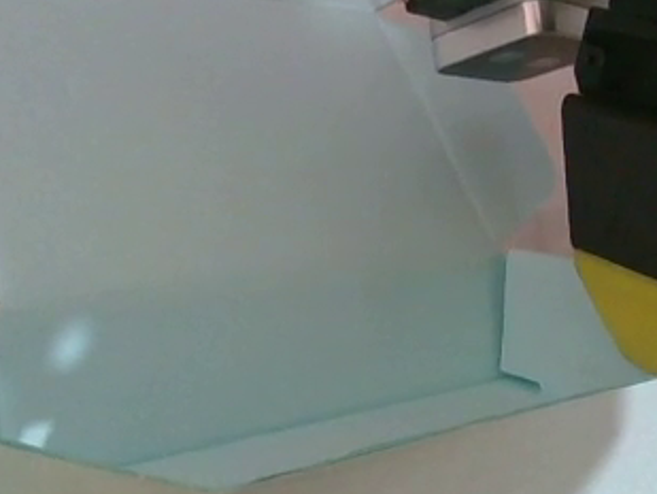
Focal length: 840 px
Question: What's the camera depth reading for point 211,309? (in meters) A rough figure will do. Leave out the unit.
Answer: 0.20

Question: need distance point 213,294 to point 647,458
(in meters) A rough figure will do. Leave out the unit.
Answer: 0.11

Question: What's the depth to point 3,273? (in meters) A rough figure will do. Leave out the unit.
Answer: 0.18

